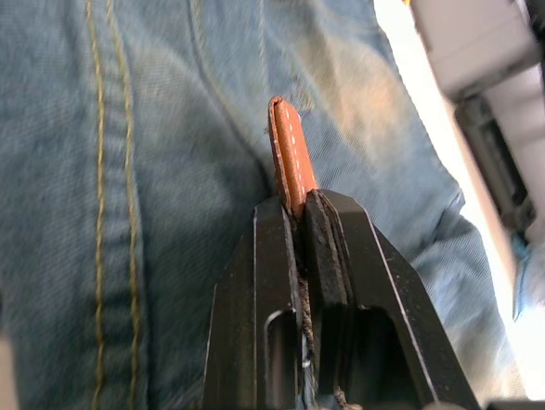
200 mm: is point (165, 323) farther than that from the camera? No.
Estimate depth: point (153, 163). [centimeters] 9.7 cm.
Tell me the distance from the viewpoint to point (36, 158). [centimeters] 8.1 cm.
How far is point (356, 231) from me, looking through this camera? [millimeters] 70 mm.
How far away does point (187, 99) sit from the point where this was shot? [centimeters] 11.4 cm.
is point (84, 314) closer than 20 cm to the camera Yes.
